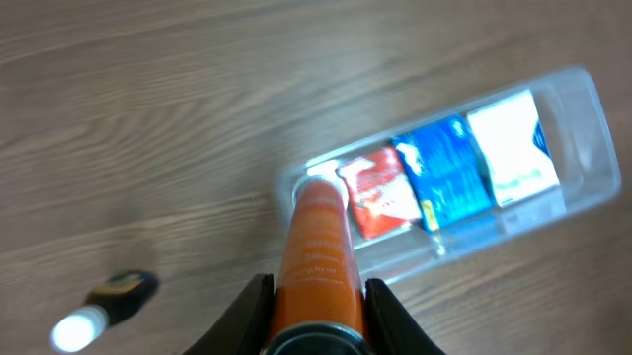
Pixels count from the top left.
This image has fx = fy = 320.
- Tell me the coordinates of the bottle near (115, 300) in the camera's frame of reference, where the axes are x right, y up, z backward, in m.
= -0.193, -0.116, -0.302
- Measured from the camera, what are the coordinates of the orange tube along x right, y up, z backward? Please use m.
= 0.000, -0.029, -0.085
